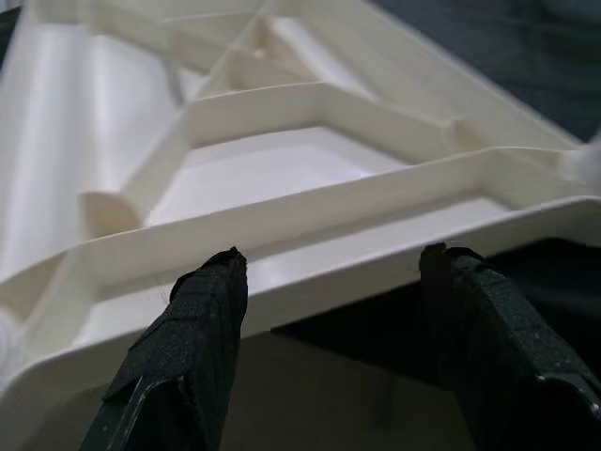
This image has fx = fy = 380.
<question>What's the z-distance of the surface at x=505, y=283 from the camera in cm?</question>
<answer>7.6 centimetres.</answer>
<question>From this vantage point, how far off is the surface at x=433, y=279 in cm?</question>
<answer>9.3 centimetres.</answer>
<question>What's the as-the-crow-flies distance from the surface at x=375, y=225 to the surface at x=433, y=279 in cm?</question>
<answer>7.4 centimetres.</answer>
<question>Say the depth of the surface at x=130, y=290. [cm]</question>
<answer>14.2 centimetres.</answer>
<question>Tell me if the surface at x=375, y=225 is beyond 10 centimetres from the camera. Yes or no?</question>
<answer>Yes.</answer>
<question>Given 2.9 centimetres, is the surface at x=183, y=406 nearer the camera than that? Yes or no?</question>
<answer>No.</answer>
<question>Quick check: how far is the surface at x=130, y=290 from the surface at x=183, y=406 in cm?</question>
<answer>9.3 centimetres.</answer>
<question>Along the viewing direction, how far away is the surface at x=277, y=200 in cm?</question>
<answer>15.4 centimetres.</answer>
